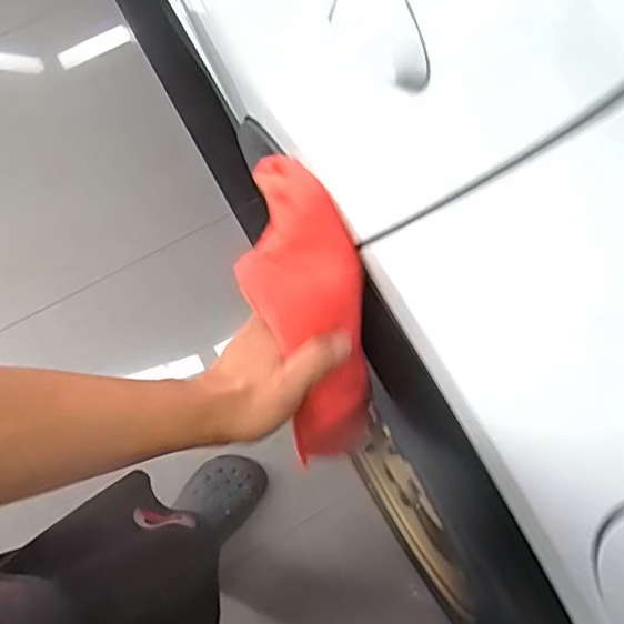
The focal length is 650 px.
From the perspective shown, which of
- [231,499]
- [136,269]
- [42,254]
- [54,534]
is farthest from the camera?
[42,254]

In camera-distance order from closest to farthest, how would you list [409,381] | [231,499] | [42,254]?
[409,381] → [231,499] → [42,254]

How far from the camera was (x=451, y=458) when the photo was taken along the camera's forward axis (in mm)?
897

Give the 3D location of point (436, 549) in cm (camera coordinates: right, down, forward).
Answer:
(16.8, 31.8, 86.9)

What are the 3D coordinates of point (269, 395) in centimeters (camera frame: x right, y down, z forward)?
(-2.8, 5.5, 42.3)

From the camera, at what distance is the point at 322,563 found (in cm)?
118.0

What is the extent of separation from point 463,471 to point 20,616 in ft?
2.057

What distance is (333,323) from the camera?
442mm

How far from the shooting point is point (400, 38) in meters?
1.058

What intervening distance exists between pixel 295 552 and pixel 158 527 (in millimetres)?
479

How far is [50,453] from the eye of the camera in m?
0.370

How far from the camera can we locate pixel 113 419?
15.78 inches

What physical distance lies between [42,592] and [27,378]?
0.158 m

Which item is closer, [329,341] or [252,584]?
[329,341]

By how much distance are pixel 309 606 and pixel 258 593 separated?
0.095 meters

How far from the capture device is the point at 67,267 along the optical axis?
75.89 inches

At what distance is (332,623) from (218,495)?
0.304 metres

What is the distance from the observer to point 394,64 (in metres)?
1.089

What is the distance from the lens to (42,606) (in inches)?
16.56

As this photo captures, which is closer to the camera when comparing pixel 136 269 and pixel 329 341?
pixel 329 341

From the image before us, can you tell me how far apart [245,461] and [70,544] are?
25.24 inches

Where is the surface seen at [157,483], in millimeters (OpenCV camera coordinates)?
(-282, 313, 1179)

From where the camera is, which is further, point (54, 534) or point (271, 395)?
point (54, 534)
